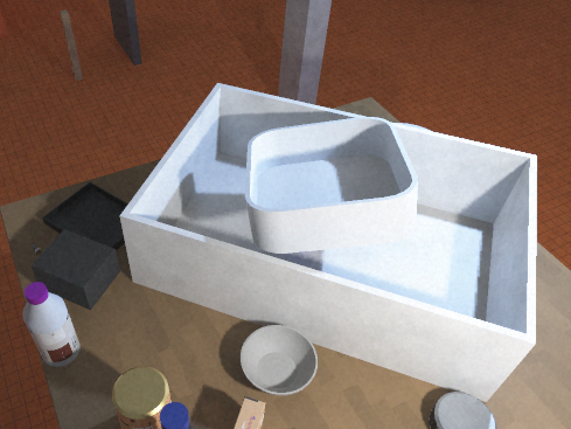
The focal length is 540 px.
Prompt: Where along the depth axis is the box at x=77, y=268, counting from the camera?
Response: 85.5cm

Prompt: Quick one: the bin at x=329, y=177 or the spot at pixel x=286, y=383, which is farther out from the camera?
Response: the bin at x=329, y=177

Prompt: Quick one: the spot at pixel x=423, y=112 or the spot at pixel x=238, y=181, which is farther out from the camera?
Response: the spot at pixel x=423, y=112

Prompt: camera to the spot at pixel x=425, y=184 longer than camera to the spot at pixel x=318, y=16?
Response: no

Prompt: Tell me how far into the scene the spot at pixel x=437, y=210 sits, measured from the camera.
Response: 111.5cm

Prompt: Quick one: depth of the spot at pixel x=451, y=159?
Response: 103.2cm

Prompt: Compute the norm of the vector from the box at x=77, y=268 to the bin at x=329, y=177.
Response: 46.1cm

